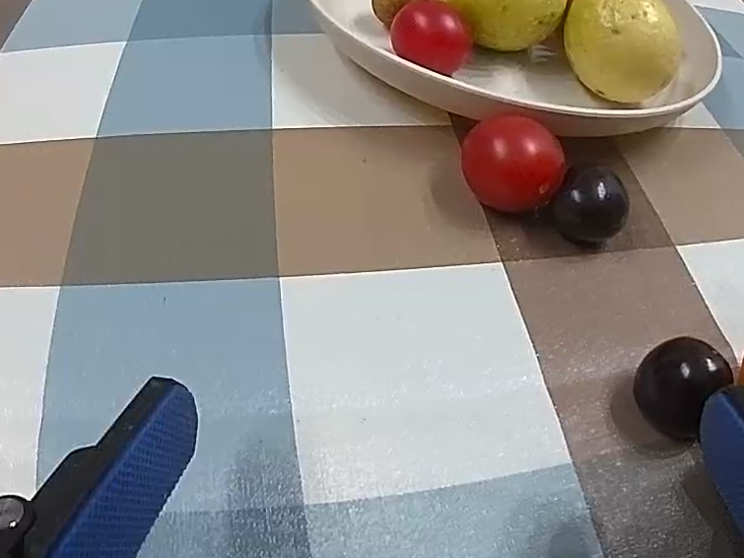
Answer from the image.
- Pulling the red tomato @ x=510, y=158 toward the side edge of the photo it's closest to: right or left?
- right
- Would the red tomato @ x=510, y=158 have to move rightward in the picture to reach its centre?
- no
